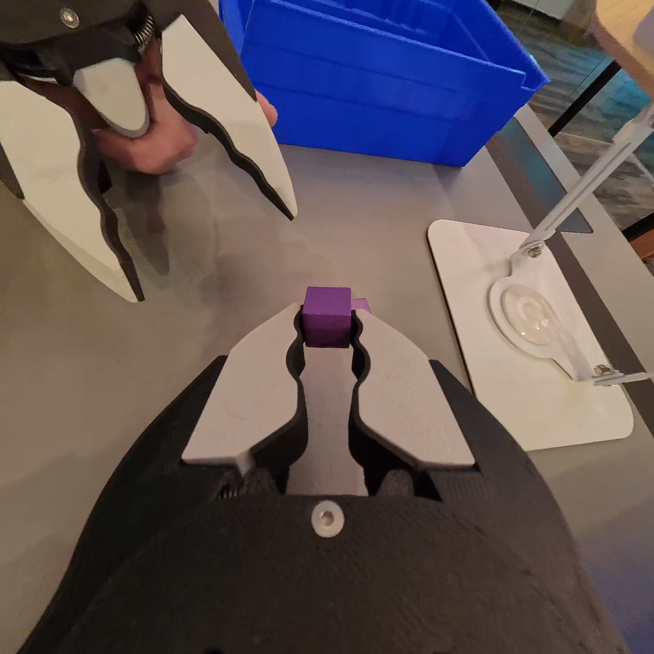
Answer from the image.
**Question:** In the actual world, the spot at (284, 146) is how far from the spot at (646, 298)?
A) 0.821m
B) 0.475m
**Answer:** B

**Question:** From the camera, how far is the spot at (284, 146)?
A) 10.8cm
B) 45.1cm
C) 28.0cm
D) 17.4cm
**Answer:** C

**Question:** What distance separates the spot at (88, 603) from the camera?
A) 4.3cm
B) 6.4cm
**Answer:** A

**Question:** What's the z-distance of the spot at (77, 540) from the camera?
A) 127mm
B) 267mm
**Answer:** A

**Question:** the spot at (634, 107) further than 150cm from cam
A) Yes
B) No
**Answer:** A

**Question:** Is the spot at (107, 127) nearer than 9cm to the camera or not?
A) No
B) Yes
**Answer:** A

